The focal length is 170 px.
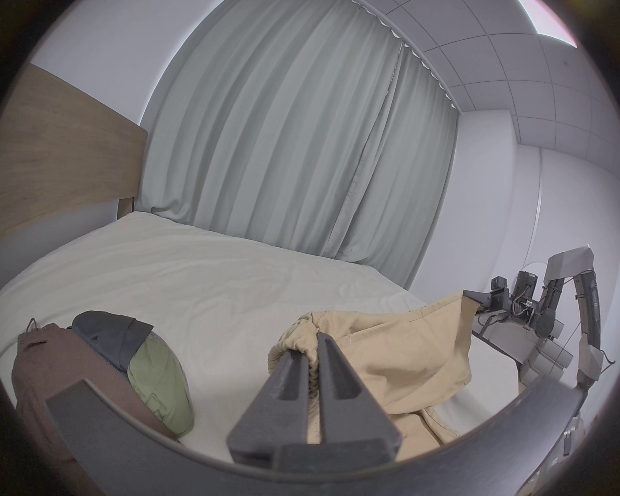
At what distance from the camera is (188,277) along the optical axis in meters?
0.44

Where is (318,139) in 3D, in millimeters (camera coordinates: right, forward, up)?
(58, 1035, 751)

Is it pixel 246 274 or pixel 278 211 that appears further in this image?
pixel 278 211

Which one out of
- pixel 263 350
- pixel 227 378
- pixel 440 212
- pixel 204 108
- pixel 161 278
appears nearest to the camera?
pixel 227 378

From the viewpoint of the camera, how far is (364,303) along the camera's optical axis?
72.7 centimetres

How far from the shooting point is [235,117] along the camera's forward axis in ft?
2.58

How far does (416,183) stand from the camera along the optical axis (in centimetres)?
148.2

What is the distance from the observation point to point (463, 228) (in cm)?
149.6

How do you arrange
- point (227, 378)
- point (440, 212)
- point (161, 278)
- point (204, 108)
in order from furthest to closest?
1. point (440, 212)
2. point (204, 108)
3. point (161, 278)
4. point (227, 378)

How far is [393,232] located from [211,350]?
1.69 m

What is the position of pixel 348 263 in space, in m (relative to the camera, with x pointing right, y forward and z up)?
(0.330, 1.418, -0.133)

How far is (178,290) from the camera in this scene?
0.37 metres

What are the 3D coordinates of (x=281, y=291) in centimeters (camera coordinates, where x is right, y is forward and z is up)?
(-10.3, 58.8, -15.5)

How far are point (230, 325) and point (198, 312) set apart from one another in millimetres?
84

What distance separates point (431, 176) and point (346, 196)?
119.7cm

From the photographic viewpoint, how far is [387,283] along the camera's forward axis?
1.23 metres

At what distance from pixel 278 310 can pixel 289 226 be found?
797 mm

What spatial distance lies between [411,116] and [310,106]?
106.5 centimetres

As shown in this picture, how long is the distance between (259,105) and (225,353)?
4.028 feet

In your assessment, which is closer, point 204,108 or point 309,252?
point 204,108

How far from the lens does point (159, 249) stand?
1.623 feet

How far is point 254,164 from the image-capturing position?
3.069 feet
